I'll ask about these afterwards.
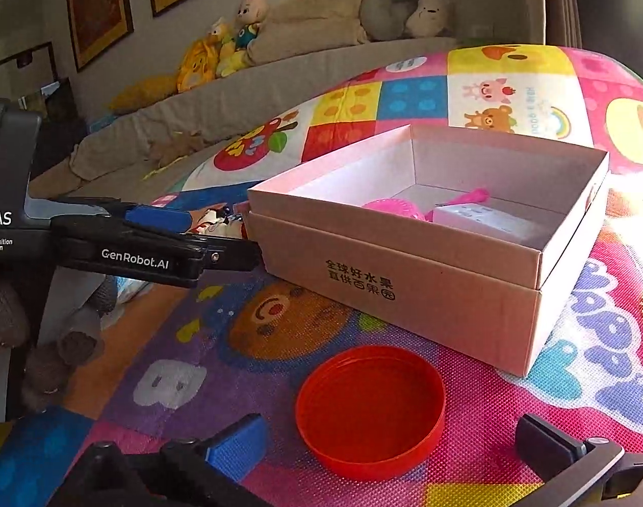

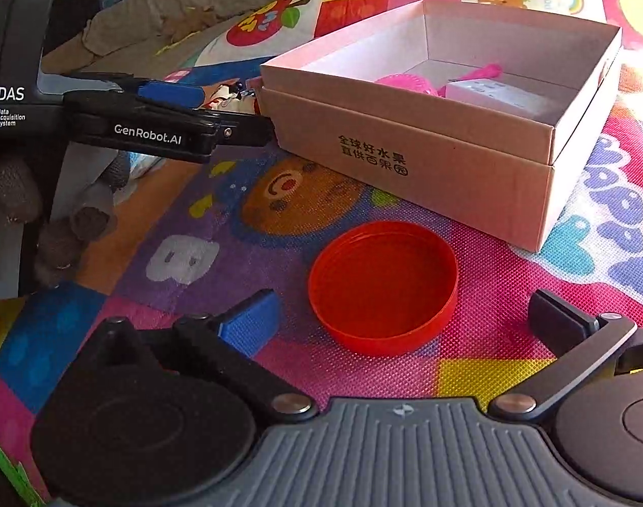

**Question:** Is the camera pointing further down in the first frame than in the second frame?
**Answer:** No

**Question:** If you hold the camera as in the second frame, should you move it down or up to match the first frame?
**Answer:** Up

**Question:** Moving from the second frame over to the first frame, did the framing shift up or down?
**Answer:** Up

